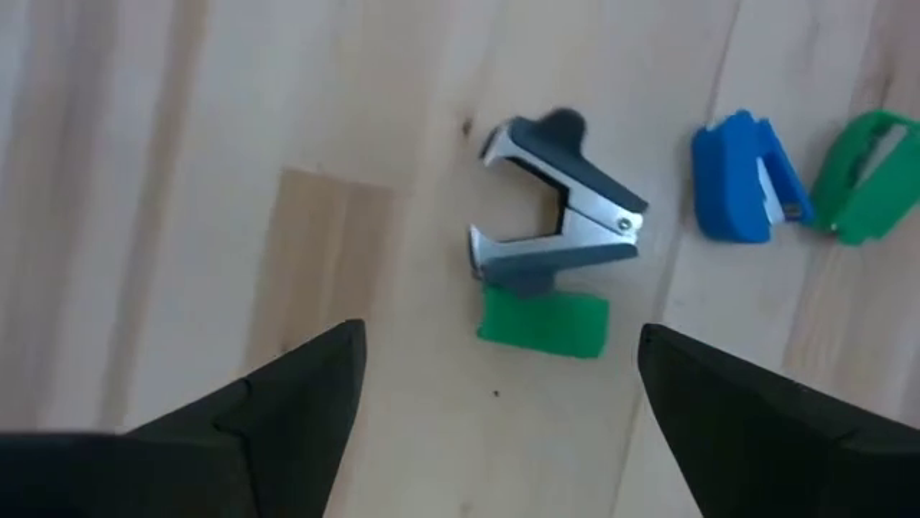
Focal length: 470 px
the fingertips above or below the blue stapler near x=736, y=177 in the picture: below
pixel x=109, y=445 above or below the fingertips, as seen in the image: below
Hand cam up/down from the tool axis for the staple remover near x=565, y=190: up
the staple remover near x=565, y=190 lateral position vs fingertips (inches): 0.8 right
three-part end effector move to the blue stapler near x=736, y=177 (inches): 2.8 right, 1.2 up, 1.6 forward
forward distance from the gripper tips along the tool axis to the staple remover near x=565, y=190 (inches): 1.5
